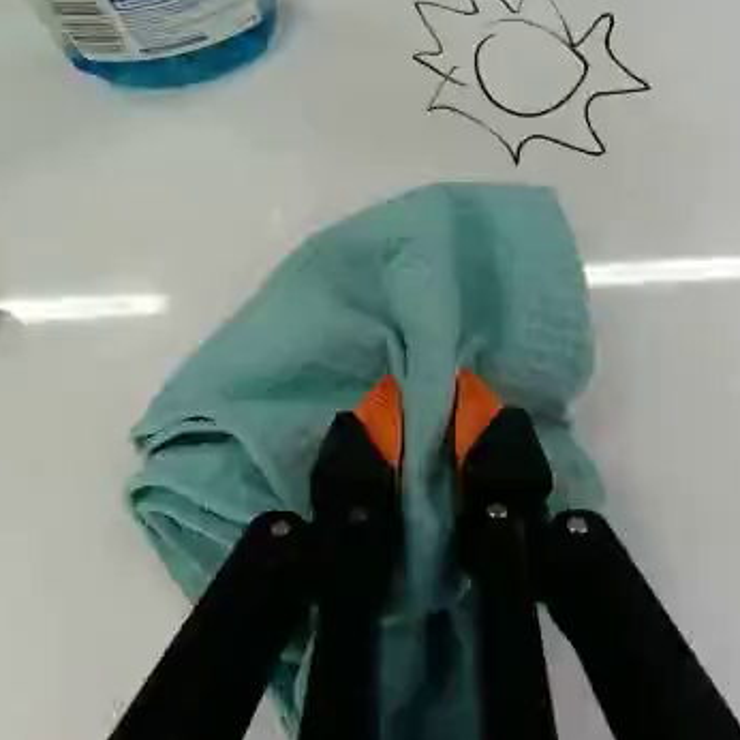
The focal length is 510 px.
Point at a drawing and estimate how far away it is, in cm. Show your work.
Location: (512, 65)
Opposite edges: (419, 1), (591, 105)
Apparent span = sqrt((591 - 419)**2 + (105 - 1)**2) = 201 px
Real span ~ 12.0 cm
Depth = focal length * real span / apparent span = 510 * 12.0 / 201 = 30.4 cm
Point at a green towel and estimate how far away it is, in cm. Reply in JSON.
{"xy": [443, 279], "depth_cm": 16.3}
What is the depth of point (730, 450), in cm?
21.1
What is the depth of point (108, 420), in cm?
21.7
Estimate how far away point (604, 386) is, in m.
0.221
